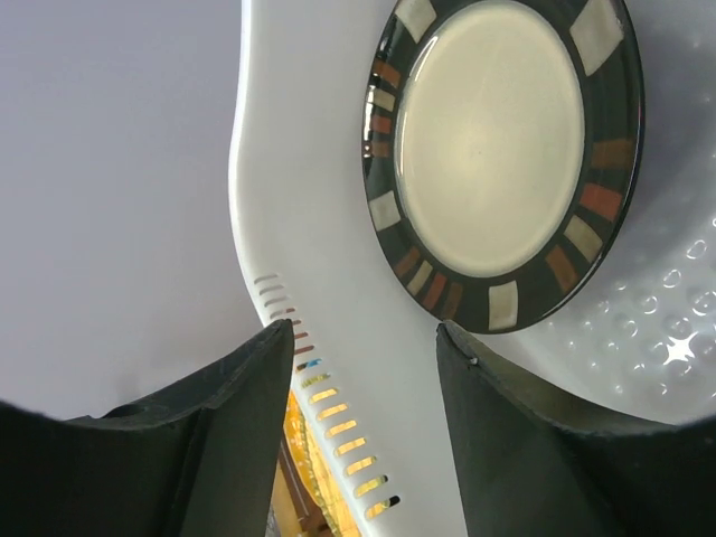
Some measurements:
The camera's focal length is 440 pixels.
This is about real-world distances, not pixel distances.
Query: distance point <481, 458> and point <244, 470>
Result: The estimated distance from point <244, 470> to point <481, 458> is 5.1 centimeters.
Query: For this image, is point <481, 458> less than 5 centimeters away from the camera? Yes or no?
Result: no
Query: Is point <244, 470> nearer to the point the photo was taken from than point <147, 303>? Yes or no?
Result: yes
Query: Estimate depth: point <469, 350>.
Result: The camera sees point <469, 350> at a depth of 11.3 centimeters.
Query: what depth is point <540, 179> at
Result: From where the picture was taken, point <540, 179> is about 23.3 centimeters away.
